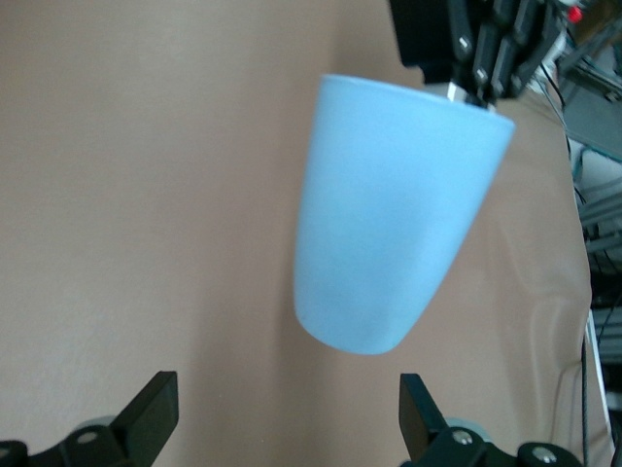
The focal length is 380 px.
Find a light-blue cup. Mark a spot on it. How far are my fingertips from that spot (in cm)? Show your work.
Where the fingertips would meet: at (290, 380), depth ≈ 16.4 cm
Light-blue cup: at (404, 160), depth ≈ 17.3 cm
Ahead = object depth - fingertip depth = 17.3 - 16.4 = 0.9 cm
Right of the fingertips ≈ 5.2 cm
Down from the fingertips ≈ -9.8 cm
Distance = sqrt(ahead^2 + right^2 + down^2) = sqrt(0.9^2 + 5.2^2 + (-9.8)^2) = 11.1 cm
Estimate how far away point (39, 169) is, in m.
0.44
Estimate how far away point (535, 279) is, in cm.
71.2
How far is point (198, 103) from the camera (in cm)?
54.7
